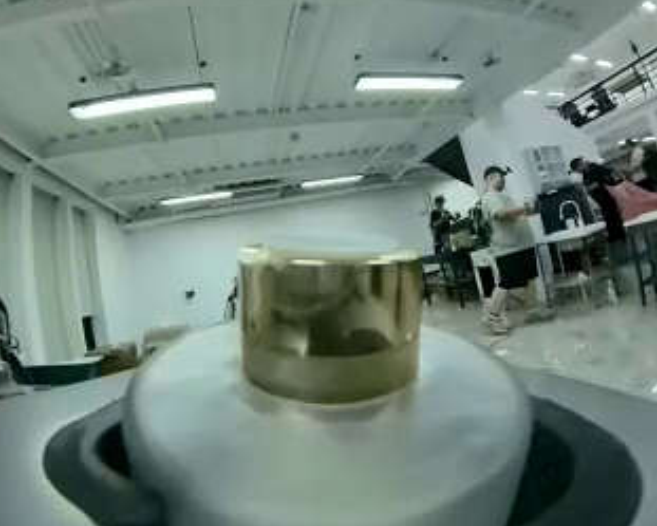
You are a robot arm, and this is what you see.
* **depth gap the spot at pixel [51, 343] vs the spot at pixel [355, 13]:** 1.3m
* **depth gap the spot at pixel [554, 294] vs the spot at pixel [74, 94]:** 1.3m
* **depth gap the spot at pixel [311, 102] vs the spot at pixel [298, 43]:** 1.0m
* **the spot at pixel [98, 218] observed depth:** 4.4m
